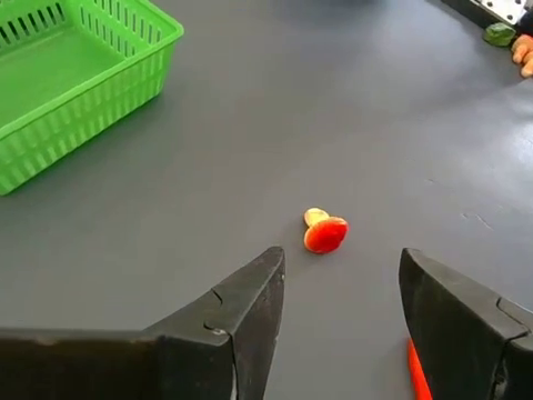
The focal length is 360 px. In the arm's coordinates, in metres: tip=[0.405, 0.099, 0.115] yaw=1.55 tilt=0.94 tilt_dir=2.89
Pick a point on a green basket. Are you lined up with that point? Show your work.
Green basket: pixel (46, 90)
Spot straight below the gripper: (260, 341)
Error right in the picture ~ -0.158 m
Error up in the picture ~ 0.150 m
Picture right, in the arm's axes = (cos(yaw), sin(yaw)) = (cos(1.55), sin(1.55)) = (0.021, 1.000)
Picture up, in the arm's axes = (-sin(yaw), cos(yaw)) = (-1.000, 0.021)
Move = error right * picture right + error up * picture up = -0.158 * (0.021, 1.000) + 0.150 * (-1.000, 0.021) = (-0.153, -0.155) m
New position = tip + move = (0.405, 0.099) + (-0.153, -0.155) = (0.252, -0.056) m
Distance to move = sqrt((-0.153)**2 + (-0.155)**2) = 0.218 m
Lined up (within 0.02 m)? 0.218 >= 0.02, so no
